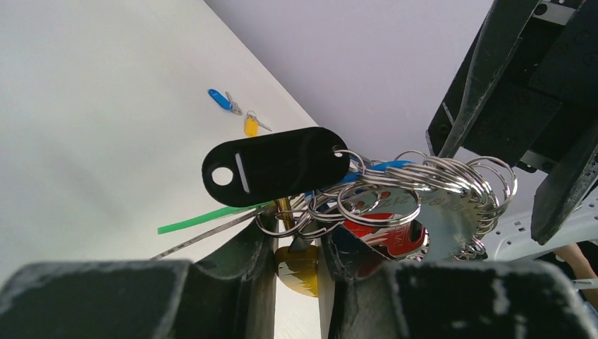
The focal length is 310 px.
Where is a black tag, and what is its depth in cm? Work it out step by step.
Location: (285, 164)
Endpoints: (268, 135), (282, 197)
Size in the image = √((282 − 268)² + (197 − 135)²) = 64 px
Actual size ≈ 2.3 cm
Distance from the camera = focal length × actual size / size in the image = 310 × 2.3 / 64 = 11.1 cm
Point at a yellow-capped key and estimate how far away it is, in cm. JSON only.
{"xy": [295, 264], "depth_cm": 12.6}
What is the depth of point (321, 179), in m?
0.114
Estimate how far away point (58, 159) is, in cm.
26.9
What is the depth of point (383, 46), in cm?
67.4
